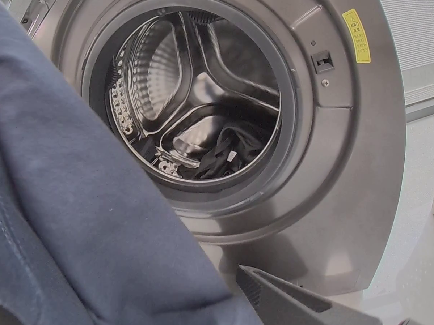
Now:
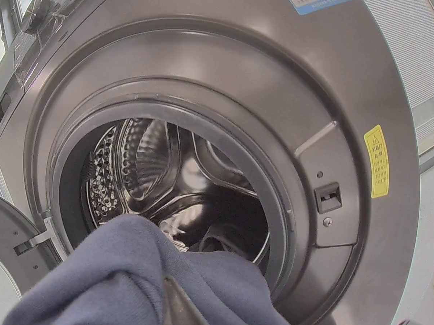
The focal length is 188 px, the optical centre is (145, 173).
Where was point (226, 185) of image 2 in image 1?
[237, 95]
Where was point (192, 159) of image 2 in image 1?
[202, 73]
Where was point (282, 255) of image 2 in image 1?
[293, 113]
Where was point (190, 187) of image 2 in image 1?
[202, 101]
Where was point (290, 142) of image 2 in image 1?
[287, 19]
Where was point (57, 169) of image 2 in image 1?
[87, 71]
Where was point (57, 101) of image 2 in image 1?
[83, 10]
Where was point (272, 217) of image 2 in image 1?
[280, 77]
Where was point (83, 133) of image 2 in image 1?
[113, 30]
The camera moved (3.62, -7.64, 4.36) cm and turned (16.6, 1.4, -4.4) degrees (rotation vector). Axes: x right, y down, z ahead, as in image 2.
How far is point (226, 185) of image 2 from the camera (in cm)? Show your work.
In image 1: (237, 95)
Lens distortion: too large to triangulate
Depth: about 41.9 cm
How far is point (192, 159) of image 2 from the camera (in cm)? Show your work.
In image 1: (202, 73)
Lens distortion: too large to triangulate
Depth: about 43.7 cm
